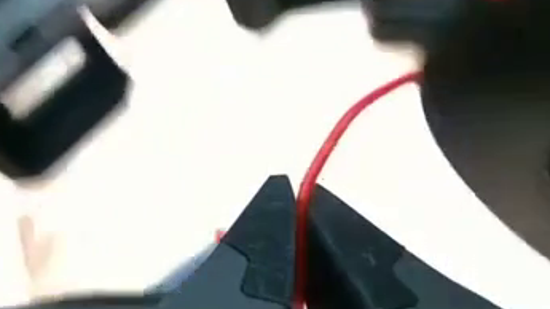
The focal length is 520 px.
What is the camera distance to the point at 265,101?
353 mm

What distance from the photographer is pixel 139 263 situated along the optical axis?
259 mm

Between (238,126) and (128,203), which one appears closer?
(128,203)

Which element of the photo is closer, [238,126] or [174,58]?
[238,126]

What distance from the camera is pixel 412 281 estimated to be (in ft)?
0.22

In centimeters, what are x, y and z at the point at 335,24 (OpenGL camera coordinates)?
(5.0, 10.9, -42.5)

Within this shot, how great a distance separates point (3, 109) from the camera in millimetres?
106

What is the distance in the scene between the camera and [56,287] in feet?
0.82

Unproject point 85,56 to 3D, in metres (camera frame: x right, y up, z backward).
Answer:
(-0.043, 0.022, -0.114)

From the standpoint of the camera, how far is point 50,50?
0.311 ft

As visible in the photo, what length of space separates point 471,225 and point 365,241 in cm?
21.8

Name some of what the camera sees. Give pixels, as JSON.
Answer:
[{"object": "red cord", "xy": [321, 160]}]

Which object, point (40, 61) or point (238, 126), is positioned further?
point (238, 126)

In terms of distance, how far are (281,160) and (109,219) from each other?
105 millimetres

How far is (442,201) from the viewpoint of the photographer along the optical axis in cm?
28.9

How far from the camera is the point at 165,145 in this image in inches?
12.63

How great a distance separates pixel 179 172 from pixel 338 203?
221mm

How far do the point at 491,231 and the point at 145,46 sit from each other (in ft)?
0.92
